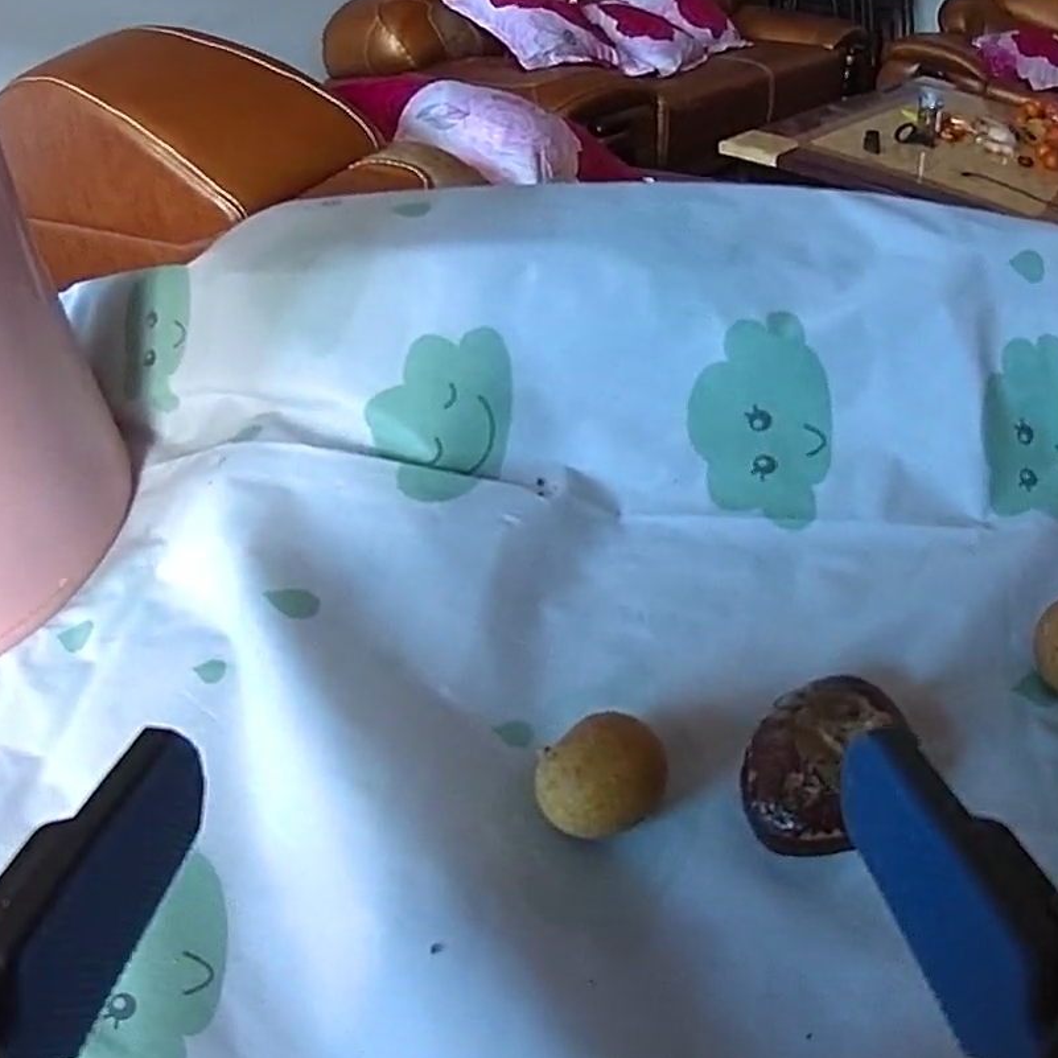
1. Keeping the dark fruit at (807, 756) where it is, which way must the tan fruit at (602, 774) be moved to reach it, right or left?
Right.
2. In this gripper camera view, is the tan fruit at (602, 774) narrow enough to fit between fingers that open to 45 mm?
Yes.
